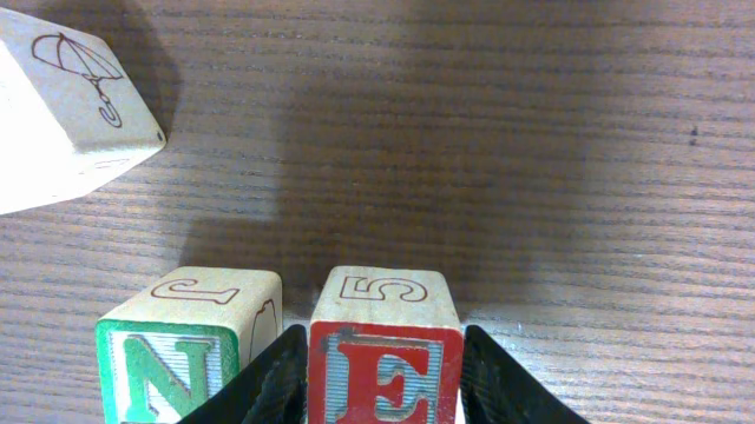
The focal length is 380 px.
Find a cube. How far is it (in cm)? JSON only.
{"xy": [79, 128], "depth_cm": 7.1}
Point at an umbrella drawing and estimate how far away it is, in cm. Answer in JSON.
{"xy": [61, 52], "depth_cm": 7.6}
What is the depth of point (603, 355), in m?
0.10
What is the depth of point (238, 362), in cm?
7.6
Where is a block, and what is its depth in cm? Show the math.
Position in the image: (386, 339)
Edges: (310, 345), (463, 345)
Size in pixels = 463 - 310 = 153 px
Physical size: about 2.9 cm
Distance = focal length * physical size / size in pixels = 380 * 2.9 / 153 = 7.2 cm
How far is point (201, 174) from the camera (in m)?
0.10
